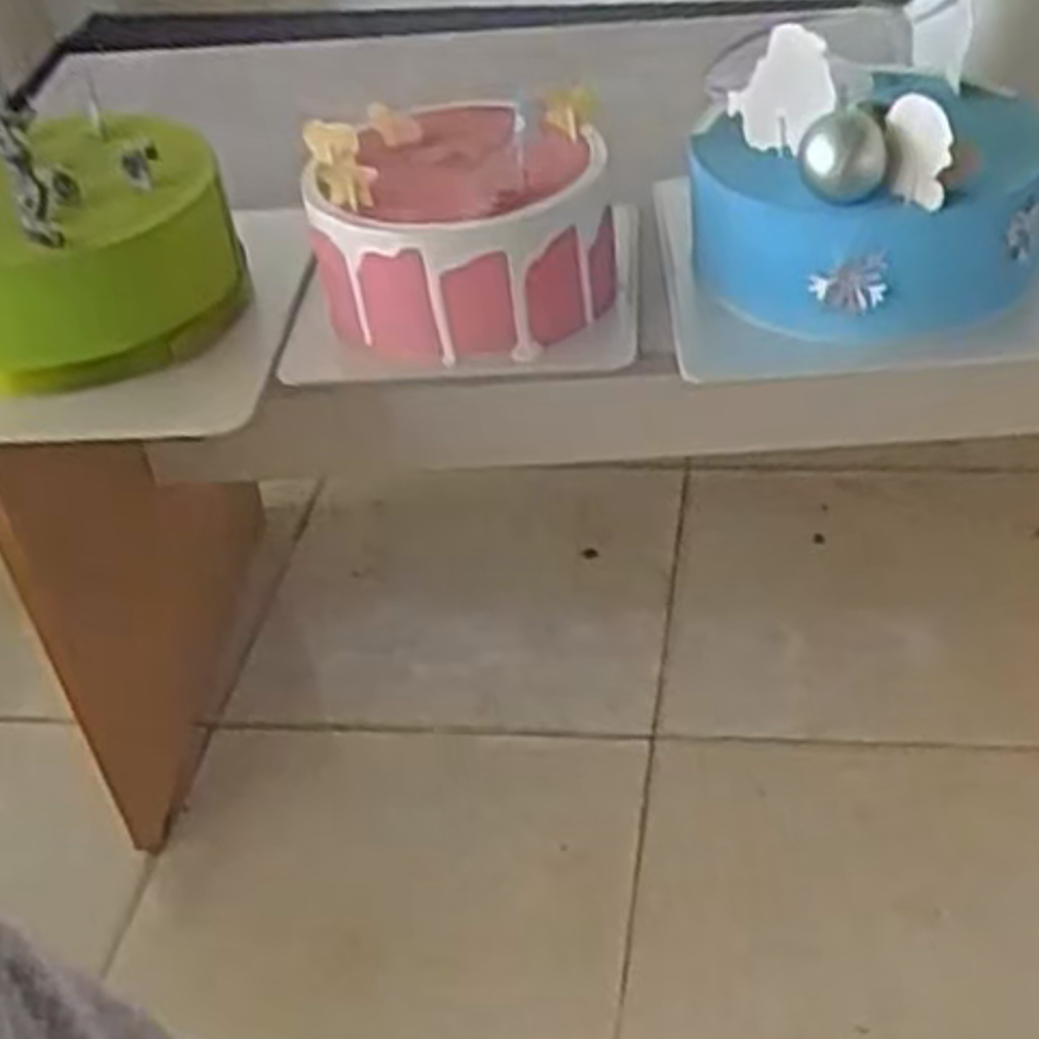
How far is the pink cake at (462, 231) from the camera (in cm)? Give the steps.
Opposite edges: (305, 215), (623, 215)
True size ≈ 18.6 cm
Size in the image = 623 - 305 = 318 px
Focal length ≈ 1410 px
Depth = focal length · true size / size in the image = 1410 · 18.6 / 318 = 82.5 cm
